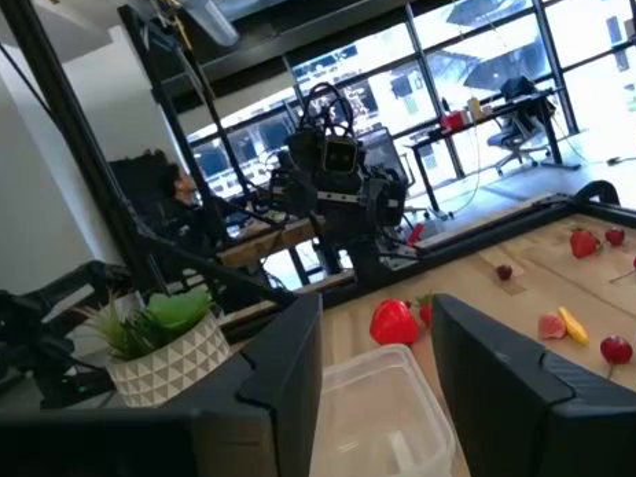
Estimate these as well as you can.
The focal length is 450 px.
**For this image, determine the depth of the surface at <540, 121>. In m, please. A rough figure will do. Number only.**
4.2

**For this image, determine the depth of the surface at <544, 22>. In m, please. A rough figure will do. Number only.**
4.0

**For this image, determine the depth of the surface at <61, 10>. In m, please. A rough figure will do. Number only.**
3.1

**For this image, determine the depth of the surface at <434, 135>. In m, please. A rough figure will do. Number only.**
4.3

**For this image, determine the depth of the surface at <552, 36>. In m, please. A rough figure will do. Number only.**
4.0

